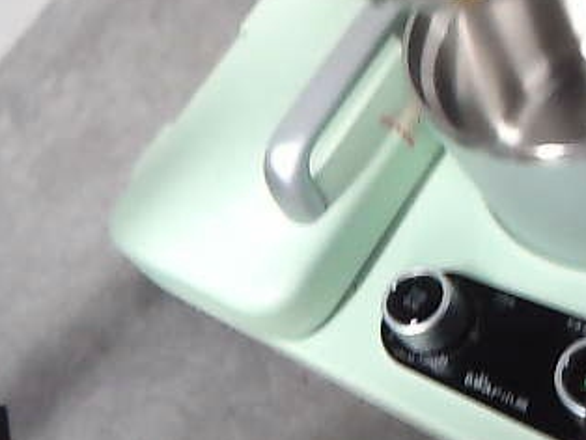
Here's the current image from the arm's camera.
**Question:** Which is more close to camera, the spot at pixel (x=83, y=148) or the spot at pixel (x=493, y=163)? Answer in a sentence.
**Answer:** In the comparison between the spot at pixel (x=83, y=148) and the spot at pixel (x=493, y=163), the closer to the camera is the spot at pixel (x=493, y=163).

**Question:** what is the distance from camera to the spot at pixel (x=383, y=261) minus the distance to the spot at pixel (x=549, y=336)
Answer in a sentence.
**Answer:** The camera's distance to the spot at pixel (x=383, y=261) is greater than its distance to the spot at pixel (x=549, y=336) by 69 mm.

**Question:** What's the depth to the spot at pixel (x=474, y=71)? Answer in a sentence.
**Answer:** In camera coordinates, the spot at pixel (x=474, y=71) has a depth of 356 mm.

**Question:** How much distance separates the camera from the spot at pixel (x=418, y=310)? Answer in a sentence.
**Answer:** From the viewpoint of this photo, the spot at pixel (x=418, y=310) is 360 mm away.

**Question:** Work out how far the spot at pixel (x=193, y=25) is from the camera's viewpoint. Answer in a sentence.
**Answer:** The spot at pixel (x=193, y=25) lies at roughly 747 mm from the camera.

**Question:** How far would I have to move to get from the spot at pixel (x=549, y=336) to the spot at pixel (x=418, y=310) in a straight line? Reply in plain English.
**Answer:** Straight-line distance, the spot at pixel (x=549, y=336) to the spot at pixel (x=418, y=310): 54 mm.

